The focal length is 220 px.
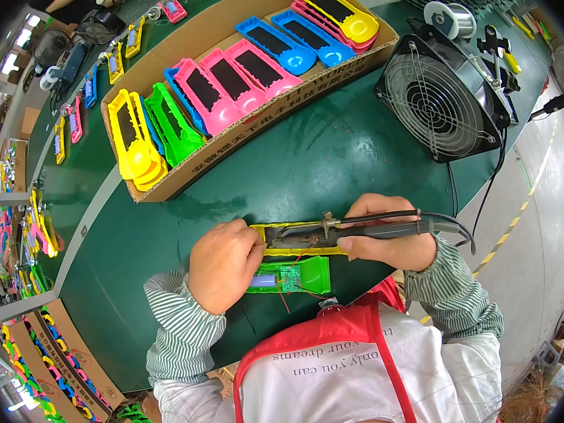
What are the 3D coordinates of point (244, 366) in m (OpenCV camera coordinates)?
(-0.047, 0.190, 0.215)

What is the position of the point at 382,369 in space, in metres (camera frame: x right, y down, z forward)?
(0.108, 0.169, 0.169)

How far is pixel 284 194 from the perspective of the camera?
29.8 centimetres

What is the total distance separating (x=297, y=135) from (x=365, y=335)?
0.888 ft

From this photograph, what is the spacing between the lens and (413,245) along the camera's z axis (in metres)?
0.185

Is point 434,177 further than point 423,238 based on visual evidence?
Yes

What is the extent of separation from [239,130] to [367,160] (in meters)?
0.178

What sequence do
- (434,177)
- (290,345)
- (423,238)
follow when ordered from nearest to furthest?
(423,238), (290,345), (434,177)

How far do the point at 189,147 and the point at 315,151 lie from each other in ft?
0.569

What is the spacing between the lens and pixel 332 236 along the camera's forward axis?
222 mm

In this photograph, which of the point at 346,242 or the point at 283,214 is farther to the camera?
the point at 283,214

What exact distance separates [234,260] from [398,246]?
0.538 feet

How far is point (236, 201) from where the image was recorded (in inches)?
12.03

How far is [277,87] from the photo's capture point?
0.274 metres

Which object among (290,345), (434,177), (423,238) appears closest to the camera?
(423,238)

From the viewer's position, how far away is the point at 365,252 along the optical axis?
0.638 feet

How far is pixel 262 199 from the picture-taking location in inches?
11.90

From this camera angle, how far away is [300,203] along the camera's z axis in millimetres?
296

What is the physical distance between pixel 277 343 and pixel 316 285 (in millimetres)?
99

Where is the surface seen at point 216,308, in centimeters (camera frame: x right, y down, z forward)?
(-6.8, 10.0, 20.2)

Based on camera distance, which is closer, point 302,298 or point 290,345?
point 290,345

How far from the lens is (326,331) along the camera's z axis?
0.218m

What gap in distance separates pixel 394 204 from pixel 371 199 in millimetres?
24
